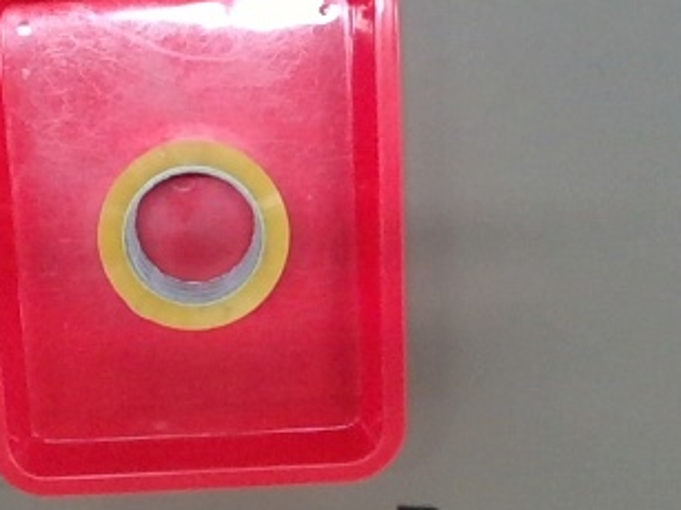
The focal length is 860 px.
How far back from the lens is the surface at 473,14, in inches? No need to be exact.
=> 21 in
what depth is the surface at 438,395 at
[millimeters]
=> 586 mm
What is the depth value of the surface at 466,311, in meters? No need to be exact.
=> 0.58 m
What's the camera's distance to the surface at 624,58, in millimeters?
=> 560 mm
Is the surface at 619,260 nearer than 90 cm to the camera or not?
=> yep
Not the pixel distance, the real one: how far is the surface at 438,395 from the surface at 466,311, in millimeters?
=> 59 mm
